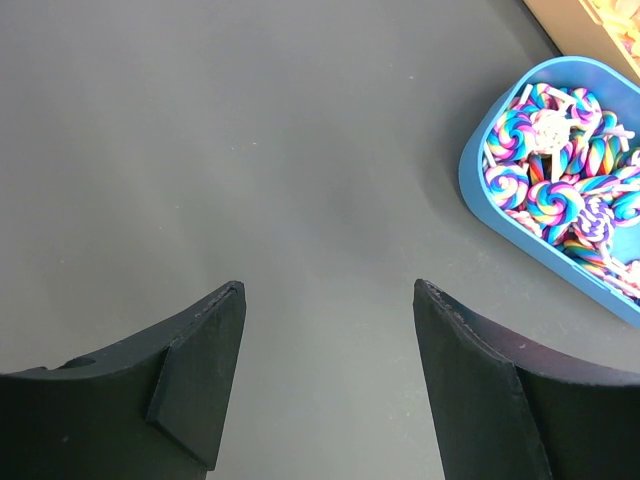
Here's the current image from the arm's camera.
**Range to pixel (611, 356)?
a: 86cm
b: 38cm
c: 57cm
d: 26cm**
d

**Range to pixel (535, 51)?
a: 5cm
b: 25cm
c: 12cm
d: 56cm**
b

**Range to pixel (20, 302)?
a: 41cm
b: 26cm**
b

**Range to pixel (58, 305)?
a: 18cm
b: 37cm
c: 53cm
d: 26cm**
d

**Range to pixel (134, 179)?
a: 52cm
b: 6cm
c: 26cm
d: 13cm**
c

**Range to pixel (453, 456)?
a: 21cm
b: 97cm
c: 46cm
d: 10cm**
d

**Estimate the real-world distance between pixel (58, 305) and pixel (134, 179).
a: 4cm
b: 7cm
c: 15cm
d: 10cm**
d

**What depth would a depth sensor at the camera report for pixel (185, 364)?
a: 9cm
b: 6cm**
a

